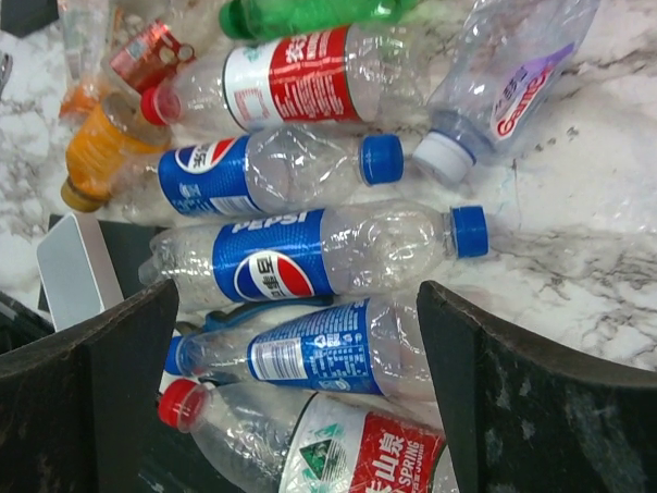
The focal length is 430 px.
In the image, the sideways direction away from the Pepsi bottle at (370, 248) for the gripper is left.
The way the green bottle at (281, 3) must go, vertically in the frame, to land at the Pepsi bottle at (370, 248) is down.
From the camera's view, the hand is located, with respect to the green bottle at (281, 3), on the right.
